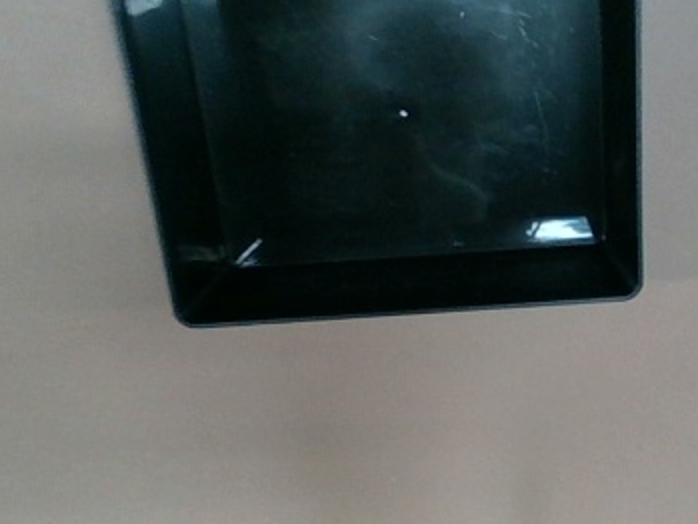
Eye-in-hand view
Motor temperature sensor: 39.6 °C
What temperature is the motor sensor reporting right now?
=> The motor temperature sensor reads 39.6 °C.
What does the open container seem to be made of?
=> Shiny plastic
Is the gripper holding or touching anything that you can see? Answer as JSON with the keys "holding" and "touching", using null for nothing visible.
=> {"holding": null, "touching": null}
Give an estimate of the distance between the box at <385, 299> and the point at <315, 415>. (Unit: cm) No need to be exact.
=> ~17 cm
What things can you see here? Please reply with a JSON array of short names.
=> ["black tray", "plain beige-grey surface"]
